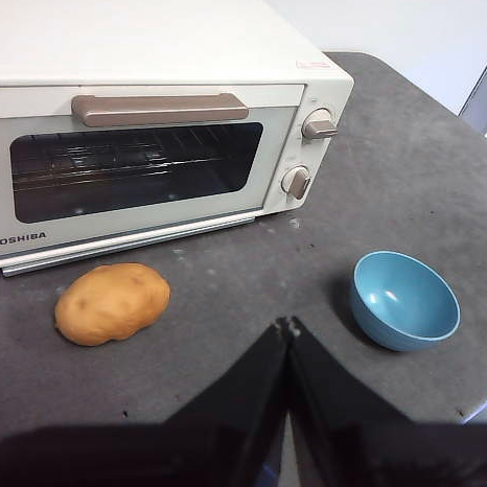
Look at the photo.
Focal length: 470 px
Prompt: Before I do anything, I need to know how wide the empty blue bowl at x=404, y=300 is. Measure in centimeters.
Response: 11.8

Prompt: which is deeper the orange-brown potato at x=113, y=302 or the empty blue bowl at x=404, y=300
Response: empty blue bowl

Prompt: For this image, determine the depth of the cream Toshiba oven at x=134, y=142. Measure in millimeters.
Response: 402

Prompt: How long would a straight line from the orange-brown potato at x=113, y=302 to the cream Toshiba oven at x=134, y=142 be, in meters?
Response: 0.135

